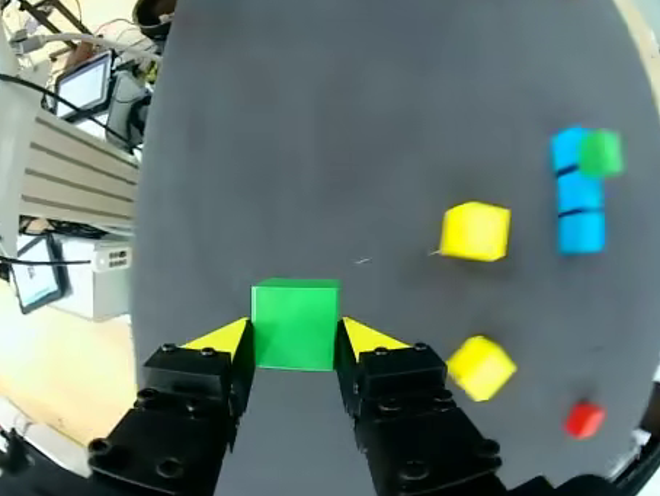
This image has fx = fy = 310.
Please report the distance between the lens and point <526, 304>. Tell me briefly. -> Close to 20.6 centimetres.
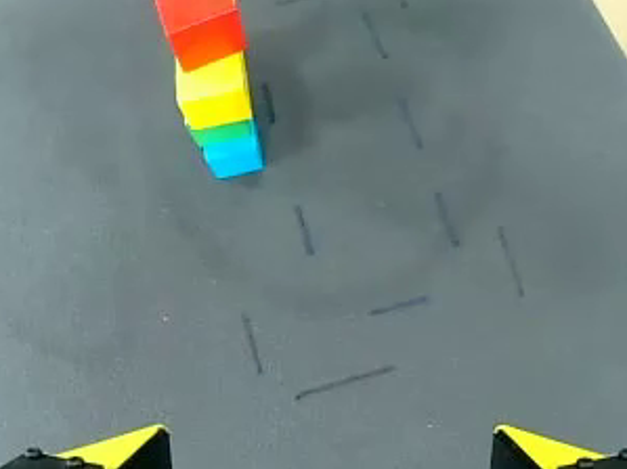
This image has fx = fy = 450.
Please report the distance between the lens and point <107, 269>. Tell me briefly. -> Close to 25.9 centimetres.
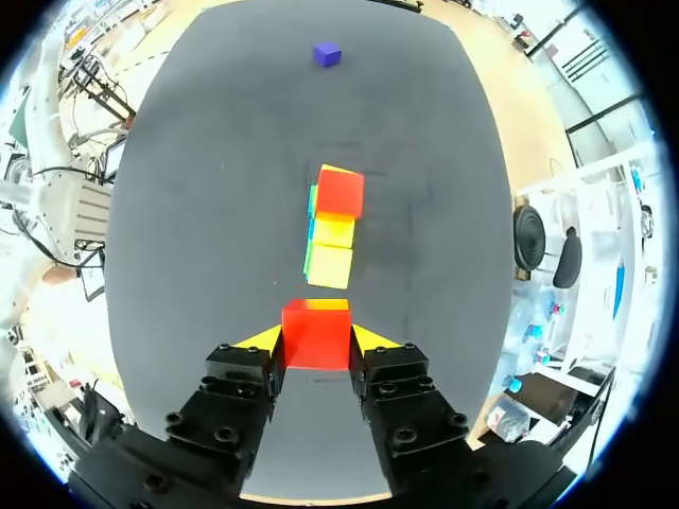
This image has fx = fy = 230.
Please report the distance between the lens and point <336, 180>. Tell me briefly. -> Close to 14.2 centimetres.
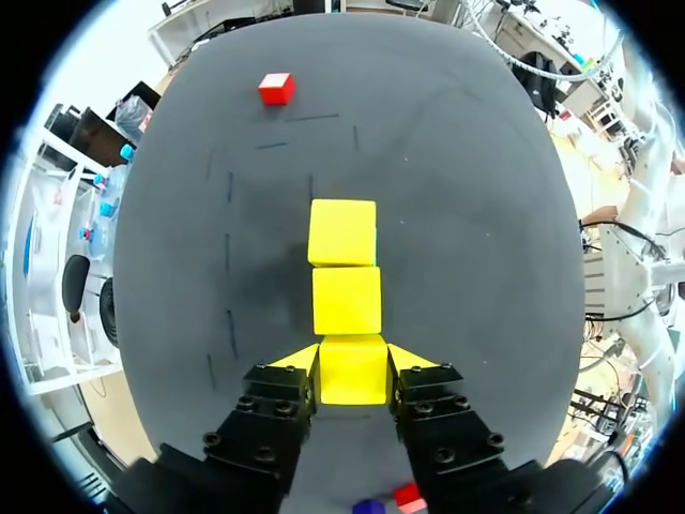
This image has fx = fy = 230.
Please report the distance between the lens and point <473, 403>. Tell me briefly. -> Close to 17.8 centimetres.
